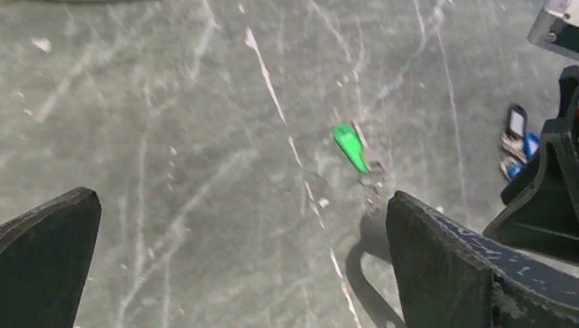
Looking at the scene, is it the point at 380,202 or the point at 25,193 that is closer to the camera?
the point at 25,193

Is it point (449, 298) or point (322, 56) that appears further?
point (322, 56)

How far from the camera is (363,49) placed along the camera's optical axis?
1.652 feet

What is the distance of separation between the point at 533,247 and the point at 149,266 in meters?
0.265

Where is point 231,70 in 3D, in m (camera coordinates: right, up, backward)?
(-0.051, 0.082, -0.440)

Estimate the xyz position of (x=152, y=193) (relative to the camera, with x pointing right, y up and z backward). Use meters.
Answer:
(-0.102, -0.022, -0.372)

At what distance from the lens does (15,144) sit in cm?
35.1

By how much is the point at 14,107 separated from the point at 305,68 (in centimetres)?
24.8

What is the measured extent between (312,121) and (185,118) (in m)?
0.112

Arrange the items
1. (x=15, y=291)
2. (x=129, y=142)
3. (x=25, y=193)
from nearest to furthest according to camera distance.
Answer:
(x=15, y=291), (x=25, y=193), (x=129, y=142)

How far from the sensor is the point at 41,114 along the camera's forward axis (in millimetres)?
366

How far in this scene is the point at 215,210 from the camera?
0.385 m

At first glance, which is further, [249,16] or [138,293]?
[249,16]

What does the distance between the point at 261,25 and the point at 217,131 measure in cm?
12.6

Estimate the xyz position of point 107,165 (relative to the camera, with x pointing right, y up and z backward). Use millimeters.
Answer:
(-136, -1, -369)

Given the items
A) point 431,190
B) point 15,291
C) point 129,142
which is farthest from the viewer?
point 431,190

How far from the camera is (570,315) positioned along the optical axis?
0.065m

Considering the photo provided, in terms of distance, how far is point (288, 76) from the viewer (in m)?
0.459

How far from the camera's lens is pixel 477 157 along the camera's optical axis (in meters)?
0.498

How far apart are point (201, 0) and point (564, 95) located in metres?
0.308

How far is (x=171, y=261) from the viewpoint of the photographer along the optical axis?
358 mm

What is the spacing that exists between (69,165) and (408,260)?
0.978 ft

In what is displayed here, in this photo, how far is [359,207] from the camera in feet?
1.408
